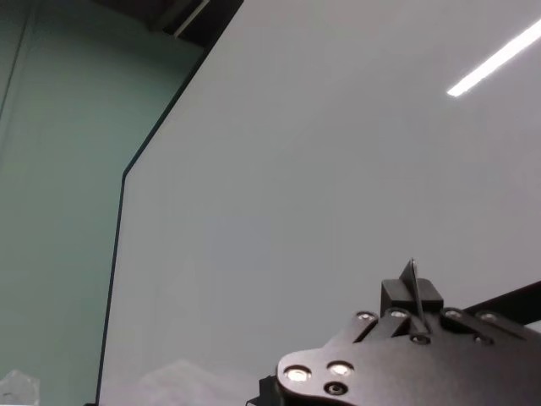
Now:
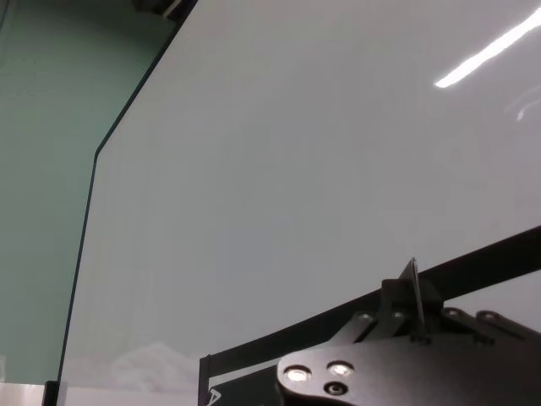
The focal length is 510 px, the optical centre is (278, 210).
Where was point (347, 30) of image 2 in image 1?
[400, 54]
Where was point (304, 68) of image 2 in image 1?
[354, 91]
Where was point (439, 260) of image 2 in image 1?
[523, 284]
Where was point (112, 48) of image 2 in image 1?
[126, 69]
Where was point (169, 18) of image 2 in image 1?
[182, 38]
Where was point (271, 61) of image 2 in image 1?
[316, 84]
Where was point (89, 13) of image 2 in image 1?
[102, 36]
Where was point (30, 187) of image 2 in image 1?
[51, 209]
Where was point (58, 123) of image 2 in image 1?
[77, 145]
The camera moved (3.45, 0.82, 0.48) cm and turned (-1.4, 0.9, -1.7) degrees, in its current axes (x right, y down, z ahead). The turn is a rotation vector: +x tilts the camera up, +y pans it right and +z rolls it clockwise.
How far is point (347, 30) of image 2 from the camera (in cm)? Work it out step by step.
In image 1: (400, 54)
Lens distortion: small
Without the rotation = (400, 54) rotated by (1.4, -0.9, 1.7) degrees = (397, 44)
Disparity in x = 397 - 347 = 50 px
Pixels from centre = 397 - 278 = 119 px
Depth = (focal length * move right - pixels from centre * move ahead) / disparity = (510 * 3.45 - 119 * 0.48) / 50 = (1759.5 - 57.12) / 50 = 1702.38 / 50 = 34.0 cm
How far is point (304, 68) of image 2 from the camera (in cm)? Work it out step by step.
In image 1: (354, 91)
Lens distortion: small
Without the rotation = (354, 91) rotated by (1.4, -0.9, 1.7) degrees = (350, 80)
Disparity in x = 350 - 304 = 46 px
Pixels from centre = 350 - 278 = 72 px
Depth = (focal length * move right - pixels from centre * move ahead) / disparity = (510 * 3.45 - 72 * 0.48) / 46 = (1759.5 - 34.56) / 46 = 1724.94 / 46 = 37.5 cm
